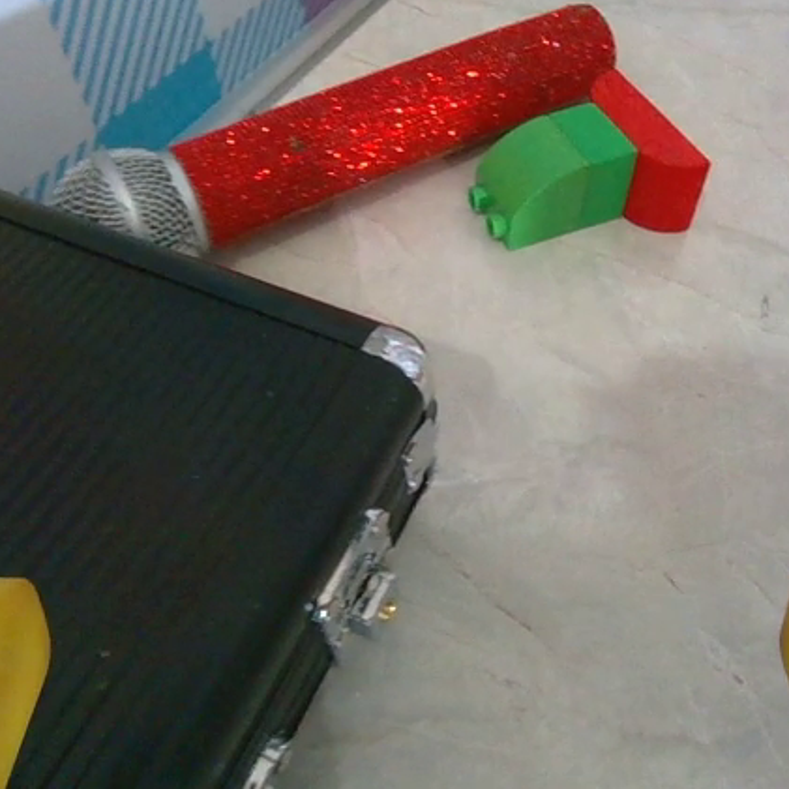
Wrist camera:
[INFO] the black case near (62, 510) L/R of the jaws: left
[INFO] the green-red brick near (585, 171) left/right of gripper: right
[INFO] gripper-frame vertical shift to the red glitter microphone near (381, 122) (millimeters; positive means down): -26
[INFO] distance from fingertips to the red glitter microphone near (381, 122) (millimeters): 211
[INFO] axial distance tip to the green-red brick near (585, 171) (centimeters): 18.8
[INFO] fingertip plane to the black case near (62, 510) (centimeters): 4.4
